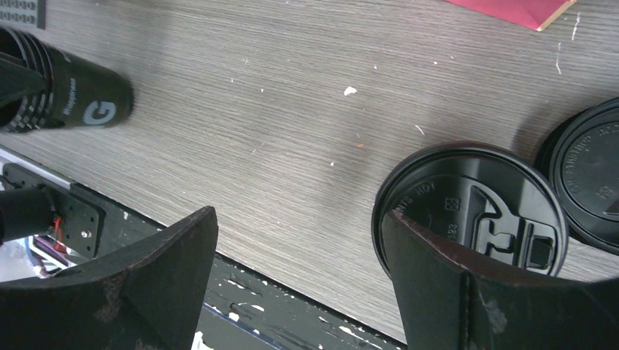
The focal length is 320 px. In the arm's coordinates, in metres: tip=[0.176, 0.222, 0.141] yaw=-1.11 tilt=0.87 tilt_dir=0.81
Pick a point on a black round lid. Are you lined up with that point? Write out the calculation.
Black round lid: pixel (460, 187)
Where the gripper would land, going straight down: (360, 189)
Error right in the image ≈ 0.070 m
Error up in the image ≈ 0.013 m
Image right, in the arm's axes = (cos(yaw), sin(yaw)) = (cos(-1.11), sin(-1.11)) = (0.445, -0.896)
Image up, in the arm's axes = (-sin(yaw), cos(yaw)) = (0.896, 0.445)
Move = error right * image right + error up * image up = 0.070 * (0.445, -0.896) + 0.013 * (0.896, 0.445) = (0.043, -0.057) m
New position = tip + move = (0.176, 0.222) + (0.043, -0.057) = (0.219, 0.165) m
Distance to move = sqrt(0.043^2 + (-0.057)^2) = 0.071 m
Lined up (within 0.02 m)? 0.071 >= 0.02, so no
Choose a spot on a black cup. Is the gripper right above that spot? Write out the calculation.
Black cup: pixel (85, 98)
Where the gripper would land, going straight down: (360, 189)
Error right in the image ≈ -0.249 m
Error up in the image ≈ 0.085 m
Image right, in the arm's axes = (cos(yaw), sin(yaw)) = (cos(-1.11), sin(-1.11)) = (0.445, -0.896)
Image up, in the arm's axes = (-sin(yaw), cos(yaw)) = (0.896, 0.445)
Move = error right * image right + error up * image up = -0.249 * (0.445, -0.896) + 0.085 * (0.896, 0.445) = (-0.035, 0.261) m
New position = tip + move = (0.176, 0.222) + (-0.035, 0.261) = (0.141, 0.483) m
Distance to move = sqrt((-0.035)^2 + 0.261^2) = 0.263 m
Lined up (within 0.02 m)? 0.263 >= 0.02, so no
